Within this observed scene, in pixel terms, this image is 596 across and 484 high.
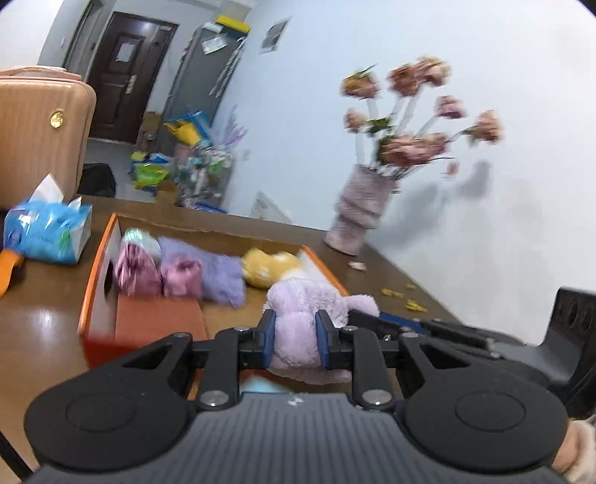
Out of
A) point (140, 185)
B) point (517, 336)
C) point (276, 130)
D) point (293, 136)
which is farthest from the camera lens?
point (140, 185)

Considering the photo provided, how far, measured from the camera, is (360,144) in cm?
105.3

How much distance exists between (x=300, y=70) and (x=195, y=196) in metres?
1.218

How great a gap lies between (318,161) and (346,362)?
1244 millimetres

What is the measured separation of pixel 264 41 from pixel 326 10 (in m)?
0.868

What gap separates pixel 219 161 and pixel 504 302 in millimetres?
1914

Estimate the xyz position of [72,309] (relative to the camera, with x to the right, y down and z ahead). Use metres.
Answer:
(-0.263, 0.071, 0.240)

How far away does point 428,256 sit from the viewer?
0.781 meters

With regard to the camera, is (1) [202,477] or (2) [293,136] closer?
(1) [202,477]

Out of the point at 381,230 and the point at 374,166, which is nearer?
the point at 374,166

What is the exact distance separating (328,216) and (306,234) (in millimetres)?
413

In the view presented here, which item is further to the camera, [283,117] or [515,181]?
[283,117]

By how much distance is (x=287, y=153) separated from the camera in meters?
1.469

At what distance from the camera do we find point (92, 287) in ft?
0.669

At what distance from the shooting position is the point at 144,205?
21.31 inches

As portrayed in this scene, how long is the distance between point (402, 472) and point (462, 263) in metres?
0.791

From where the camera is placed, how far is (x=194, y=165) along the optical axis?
2121mm

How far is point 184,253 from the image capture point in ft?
1.198

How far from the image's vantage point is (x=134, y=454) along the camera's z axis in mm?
35

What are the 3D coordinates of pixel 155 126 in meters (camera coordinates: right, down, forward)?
(-2.065, -1.787, 3.391)

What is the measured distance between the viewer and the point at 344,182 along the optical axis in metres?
1.111

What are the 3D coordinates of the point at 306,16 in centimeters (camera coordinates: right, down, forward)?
(5.9, -165.6, 147.4)

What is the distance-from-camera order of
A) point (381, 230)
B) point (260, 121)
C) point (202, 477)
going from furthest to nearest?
point (260, 121) > point (381, 230) > point (202, 477)
